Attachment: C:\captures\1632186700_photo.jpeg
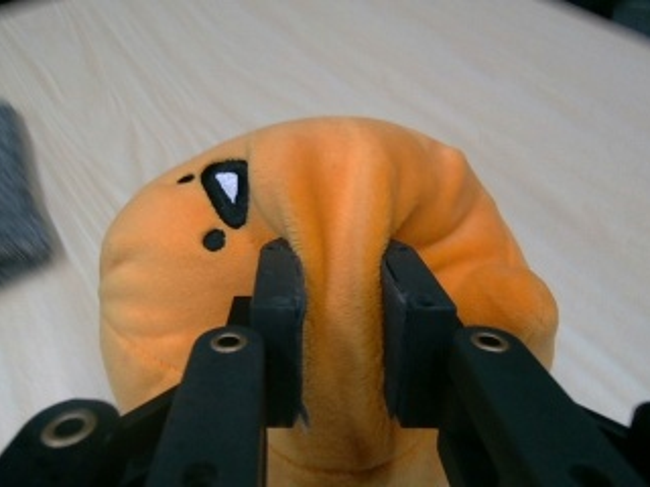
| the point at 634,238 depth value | 0.23 metres |
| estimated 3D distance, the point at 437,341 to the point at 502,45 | 0.33 metres |
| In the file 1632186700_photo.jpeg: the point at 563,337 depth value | 0.20 metres |
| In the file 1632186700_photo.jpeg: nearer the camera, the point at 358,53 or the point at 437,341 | the point at 437,341 |
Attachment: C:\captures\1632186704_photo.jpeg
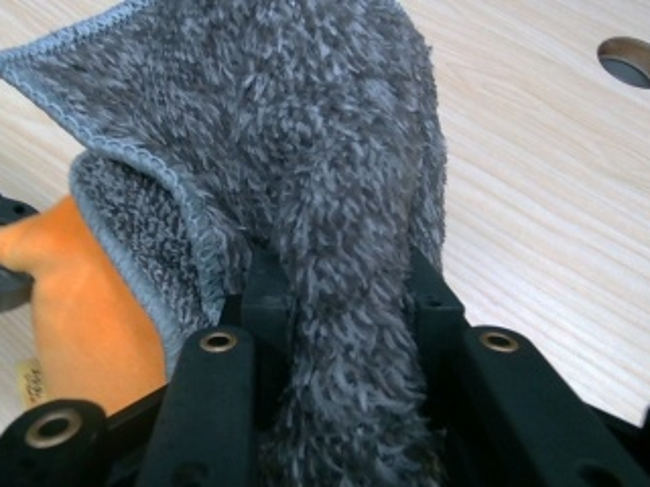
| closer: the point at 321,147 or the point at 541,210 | the point at 321,147 |
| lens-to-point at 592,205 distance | 0.25 metres |
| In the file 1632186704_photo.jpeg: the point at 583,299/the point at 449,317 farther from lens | the point at 583,299 |
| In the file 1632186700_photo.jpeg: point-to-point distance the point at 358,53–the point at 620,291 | 0.23 metres |
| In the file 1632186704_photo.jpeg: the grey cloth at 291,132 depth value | 0.09 metres |
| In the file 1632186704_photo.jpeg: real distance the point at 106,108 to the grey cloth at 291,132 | 0.05 metres |
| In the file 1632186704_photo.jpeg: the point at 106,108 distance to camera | 0.10 metres |
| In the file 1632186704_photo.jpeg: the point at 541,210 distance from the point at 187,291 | 0.21 metres |
